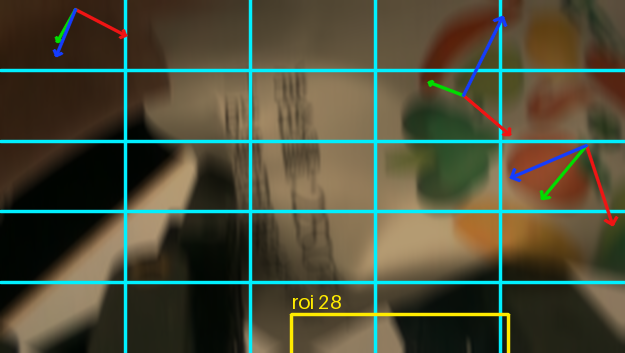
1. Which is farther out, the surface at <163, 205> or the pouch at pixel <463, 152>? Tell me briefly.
The surface at <163, 205> is farther.
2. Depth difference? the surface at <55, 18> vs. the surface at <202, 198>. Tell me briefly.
I'd say 1.6 inches.
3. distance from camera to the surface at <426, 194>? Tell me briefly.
About 3.0 inches.
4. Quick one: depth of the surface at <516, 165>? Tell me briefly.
Depth: 3.0 inches.
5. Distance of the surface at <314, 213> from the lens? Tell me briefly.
It's roughly 3.1 inches from the lens.
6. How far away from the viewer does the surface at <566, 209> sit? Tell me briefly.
Roughly 2.9 inches.
